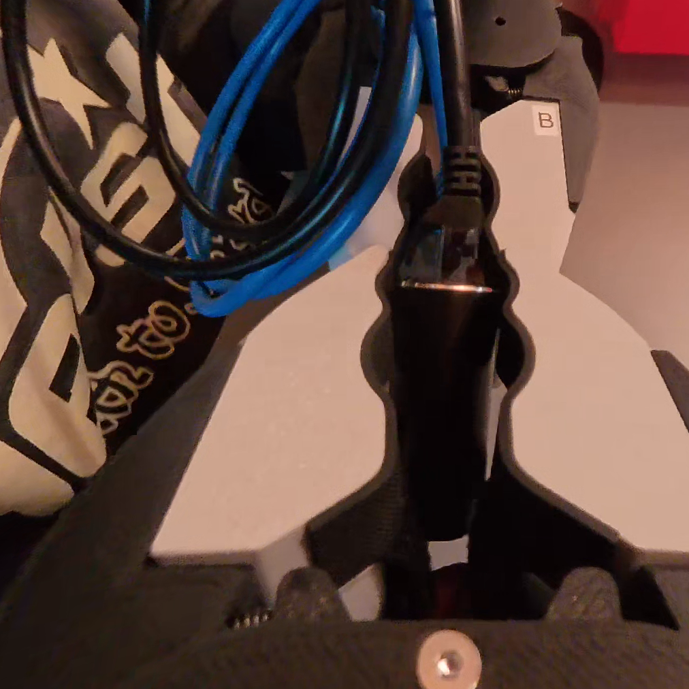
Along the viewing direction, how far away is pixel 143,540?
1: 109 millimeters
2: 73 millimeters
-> 2: 73 millimeters
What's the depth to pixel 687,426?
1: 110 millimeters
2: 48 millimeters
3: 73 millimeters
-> 3: 73 millimeters
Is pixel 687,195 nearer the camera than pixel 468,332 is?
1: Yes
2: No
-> 2: No
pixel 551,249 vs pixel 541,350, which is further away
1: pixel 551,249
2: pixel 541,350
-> 1: pixel 551,249
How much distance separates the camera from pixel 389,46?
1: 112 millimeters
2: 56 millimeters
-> 1: 112 millimeters
